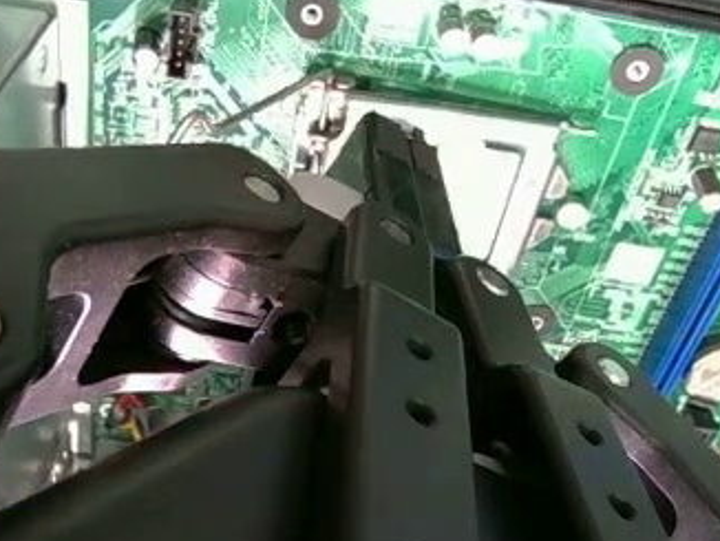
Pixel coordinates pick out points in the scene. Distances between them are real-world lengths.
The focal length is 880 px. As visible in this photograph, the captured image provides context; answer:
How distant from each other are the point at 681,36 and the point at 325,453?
6.14 inches

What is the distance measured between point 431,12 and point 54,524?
0.159 m

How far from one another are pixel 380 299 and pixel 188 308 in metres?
0.028

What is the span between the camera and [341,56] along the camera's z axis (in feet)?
0.671

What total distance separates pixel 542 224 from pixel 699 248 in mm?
43

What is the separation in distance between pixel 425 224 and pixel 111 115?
0.102 meters

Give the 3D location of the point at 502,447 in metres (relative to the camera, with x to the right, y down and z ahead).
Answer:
(0.018, 0.022, 0.108)

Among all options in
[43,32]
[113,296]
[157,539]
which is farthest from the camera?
[43,32]

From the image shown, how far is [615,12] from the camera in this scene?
0.195 meters

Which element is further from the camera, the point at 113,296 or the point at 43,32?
the point at 43,32

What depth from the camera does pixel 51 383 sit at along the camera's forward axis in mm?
97

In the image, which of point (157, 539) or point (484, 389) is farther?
point (484, 389)

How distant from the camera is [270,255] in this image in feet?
0.394

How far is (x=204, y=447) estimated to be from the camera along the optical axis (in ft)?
0.262

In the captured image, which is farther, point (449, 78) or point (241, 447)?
point (449, 78)

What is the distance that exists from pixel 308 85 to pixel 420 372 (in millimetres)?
124

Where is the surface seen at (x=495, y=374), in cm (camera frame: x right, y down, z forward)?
(1.8, 1.4, 11.6)

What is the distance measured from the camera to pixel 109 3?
0.643ft

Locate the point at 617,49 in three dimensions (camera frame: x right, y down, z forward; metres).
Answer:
(0.058, -0.049, 0.204)

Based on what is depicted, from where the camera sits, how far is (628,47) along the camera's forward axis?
203mm

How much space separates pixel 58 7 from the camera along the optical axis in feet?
0.676

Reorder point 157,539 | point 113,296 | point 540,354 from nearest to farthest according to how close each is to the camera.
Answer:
point 157,539, point 113,296, point 540,354

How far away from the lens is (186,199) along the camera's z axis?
108 mm
